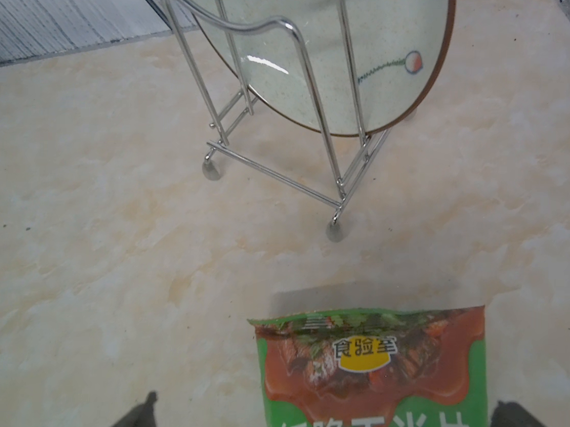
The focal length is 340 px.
To bring the jaws onto the green snack bag located at (375, 417) vertically in the wrist view, the gripper should travel 5.4 cm down.
The sideways correction needed to align the end effector with the green snack bag located at (375, 417) is 2.0 cm to the right.
